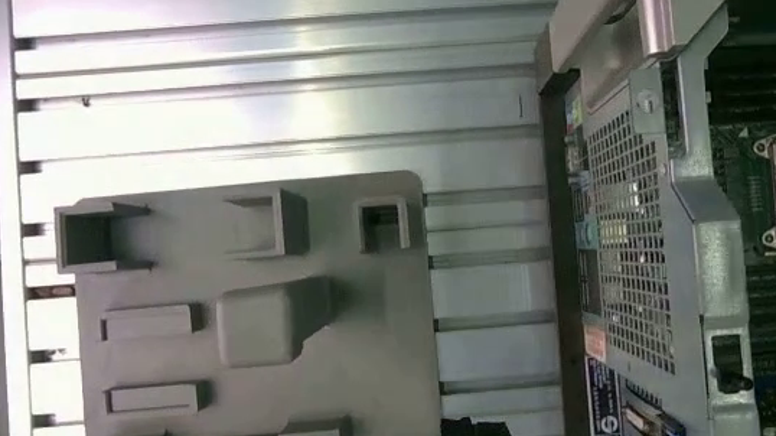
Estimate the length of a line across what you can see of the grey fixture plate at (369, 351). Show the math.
Physical size ≈ 21.8 cm
Opposite edges: (81, 371), (433, 328)
Apparent size = √((433 - 81)² + (371 - 328)²) = 355 px
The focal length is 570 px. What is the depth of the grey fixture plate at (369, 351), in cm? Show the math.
Distance = focal length × physical size / apparent size = 570 × 21.8 / 355 = 35.0 cm
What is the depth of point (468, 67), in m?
0.367
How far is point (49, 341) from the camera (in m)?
0.355
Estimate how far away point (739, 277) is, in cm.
19.4
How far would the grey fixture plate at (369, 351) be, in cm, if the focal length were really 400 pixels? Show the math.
Distance = focal length × physical size / apparent size = 400 × 21.8 / 355 = 24.6 cm
